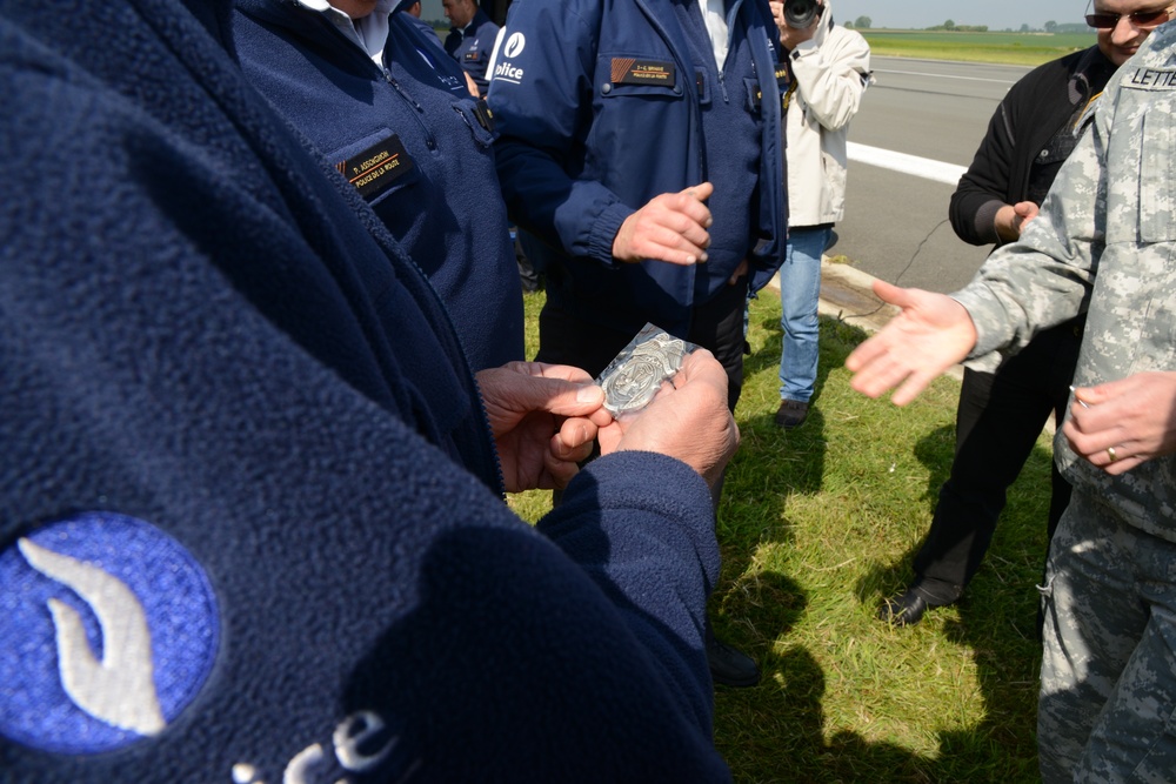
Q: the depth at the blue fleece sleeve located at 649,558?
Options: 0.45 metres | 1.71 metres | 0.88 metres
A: 0.88 metres
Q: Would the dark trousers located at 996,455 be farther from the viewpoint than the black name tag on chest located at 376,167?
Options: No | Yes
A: Yes
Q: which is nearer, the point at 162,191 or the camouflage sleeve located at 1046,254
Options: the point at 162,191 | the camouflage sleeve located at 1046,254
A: the point at 162,191
